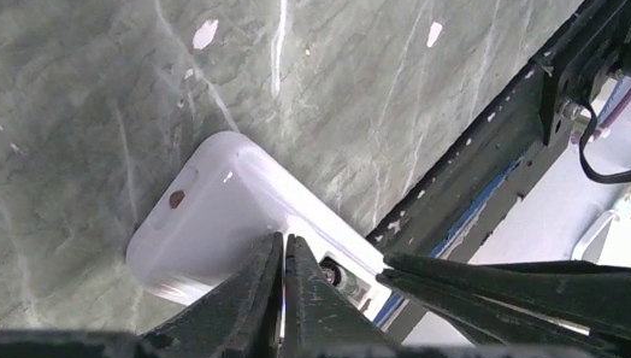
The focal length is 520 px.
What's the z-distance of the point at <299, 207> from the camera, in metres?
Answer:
0.160 metres
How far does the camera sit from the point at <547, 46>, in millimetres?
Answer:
300 millimetres
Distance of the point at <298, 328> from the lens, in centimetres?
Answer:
8.1 centimetres
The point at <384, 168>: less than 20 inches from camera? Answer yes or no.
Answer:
yes
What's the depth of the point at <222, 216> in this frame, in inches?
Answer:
5.4 inches
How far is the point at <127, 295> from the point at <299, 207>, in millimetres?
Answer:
56 millimetres
